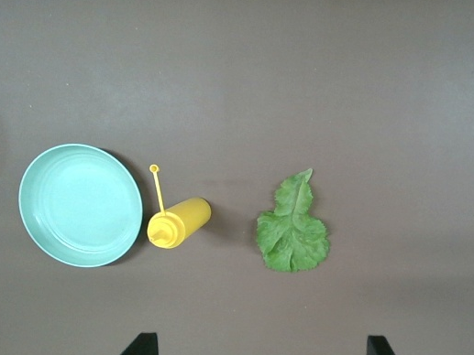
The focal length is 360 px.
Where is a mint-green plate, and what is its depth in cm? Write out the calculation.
Pixel: (80, 201)
Opposite edges: (35, 159), (126, 251)
Span in pixels = √((126 - 35)² + (251 - 159)²) = 129 px
Real span ≈ 19.9 cm
Depth = focal length · real span / span in pixels = 360 · 19.9 / 129 = 55.5 cm
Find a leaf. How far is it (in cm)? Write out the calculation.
Pixel: (292, 238)
Opposite edges: (280, 187), (300, 270)
Span in pixels = √((300 - 280)² + (270 - 187)²) = 85 px
Real span ≈ 14.1 cm
Depth = focal length · real span / span in pixels = 360 · 14.1 / 85 = 59.7 cm
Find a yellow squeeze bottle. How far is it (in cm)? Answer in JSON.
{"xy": [171, 226], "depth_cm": 43.1}
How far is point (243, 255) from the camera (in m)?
0.59
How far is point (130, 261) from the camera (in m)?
0.60
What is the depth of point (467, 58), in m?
0.53
